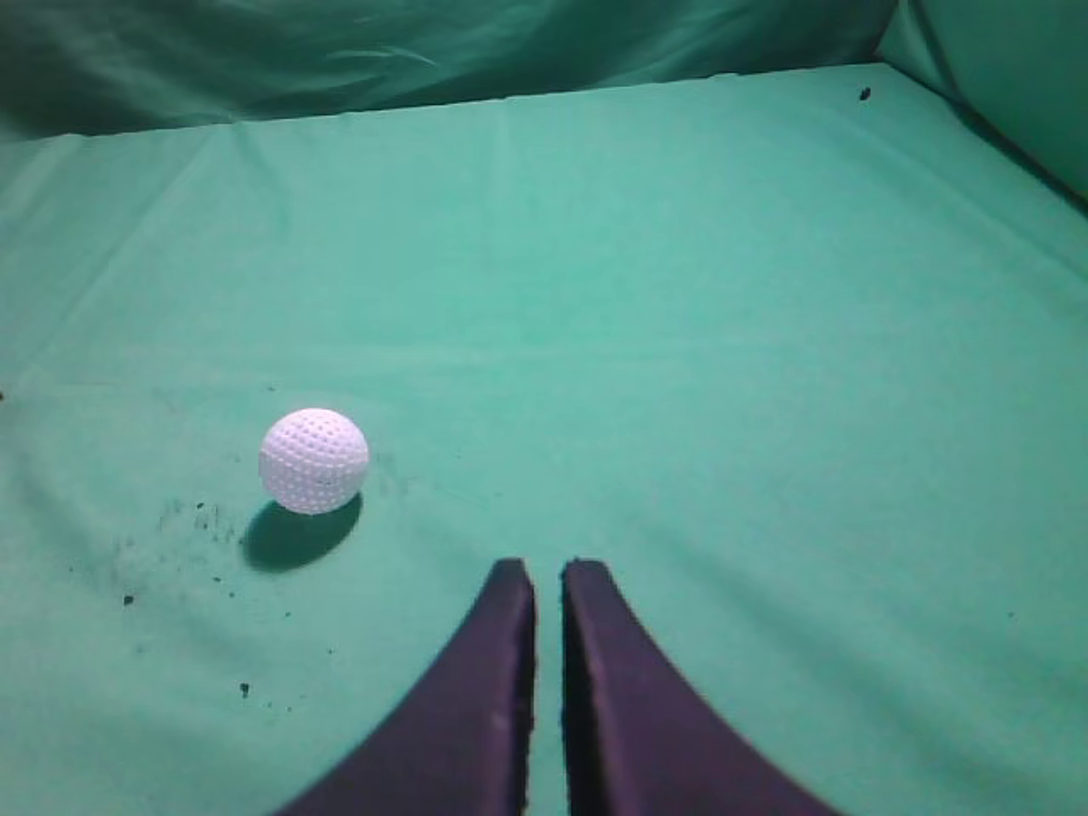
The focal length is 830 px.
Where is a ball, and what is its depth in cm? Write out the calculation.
Position in the image: (315, 454)
Opposite edges: (259, 461), (368, 461)
Span in the image = 368 - 259 = 109 px
True span ≈ 3.9 cm
Distance from the camera = focal length · true span / span in the image = 830 · 3.9 / 109 = 29.7 cm
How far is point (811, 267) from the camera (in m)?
0.423
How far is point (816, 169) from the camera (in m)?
0.506
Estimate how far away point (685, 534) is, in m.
0.297
